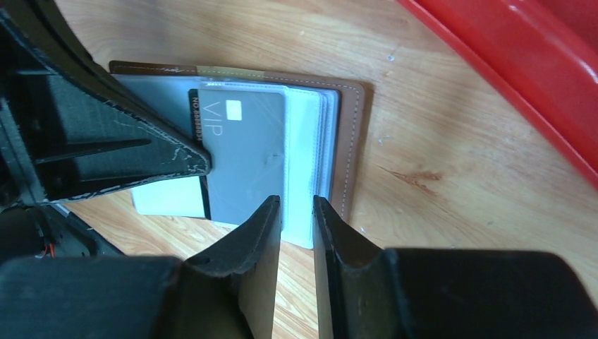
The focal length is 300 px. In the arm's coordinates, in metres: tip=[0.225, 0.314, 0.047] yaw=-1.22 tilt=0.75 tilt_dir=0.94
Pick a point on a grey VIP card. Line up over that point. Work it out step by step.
Grey VIP card: pixel (245, 145)
Spot straight below the gripper: (303, 190)
Error right in the picture ≈ -0.033 m
Error up in the picture ≈ 0.024 m
Picture right, in the arm's axes = (cos(yaw), sin(yaw)) = (cos(-1.22), sin(-1.22)) = (0.344, -0.939)
Picture up, in the arm's axes = (-sin(yaw), cos(yaw)) = (0.939, 0.344)
Move = error right × picture right + error up × picture up = -0.033 × (0.344, -0.939) + 0.024 × (0.939, 0.344) = (0.011, 0.039) m
New position = tip + move = (0.225, 0.314) + (0.011, 0.039) = (0.236, 0.353) m
Length of the move = √(0.011² + 0.039²) = 0.041 m
Lined up before moving (within 0.02 m)? 0.041 ≥ 0.02, so no
